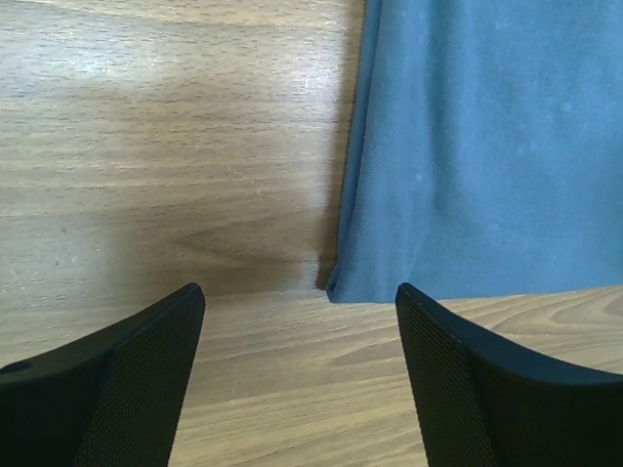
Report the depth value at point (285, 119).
0.16m

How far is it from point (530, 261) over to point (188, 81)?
0.20m

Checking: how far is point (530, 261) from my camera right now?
0.22m

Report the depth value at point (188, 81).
0.15m

